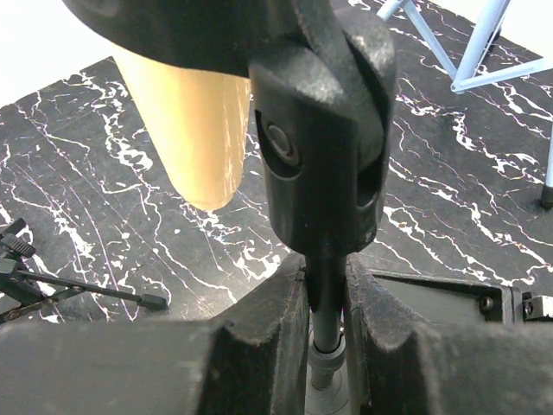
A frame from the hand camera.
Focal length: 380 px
Distance the end effector must still advance to draw level with the small clamp knob?
Around 6.8 centimetres

State the lateral offset of the small clamp knob with respect to the gripper tips.
Left 22.4 centimetres

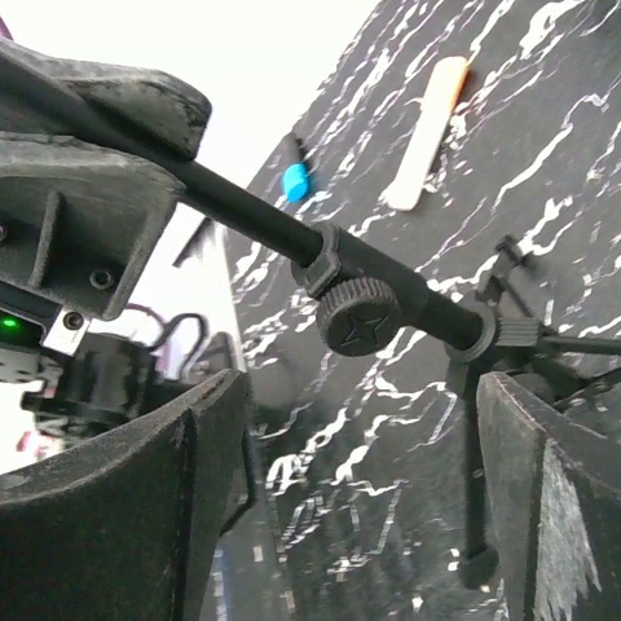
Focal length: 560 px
Distance the end effector must still advance to draw level with the round clamp knob near 359,313?
Around 1.0 centimetres

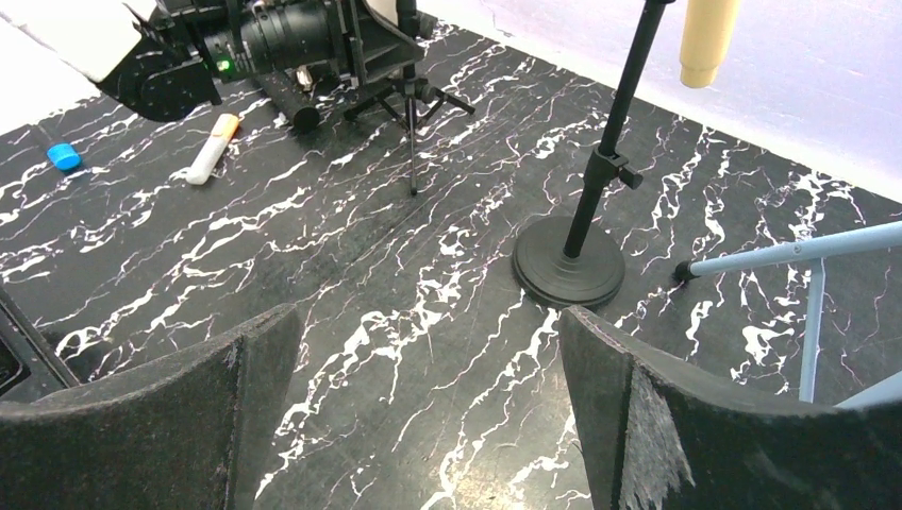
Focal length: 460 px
Distance the end effector must still advance to draw level with the cream microphone near 705,31?
Around 23.6 centimetres

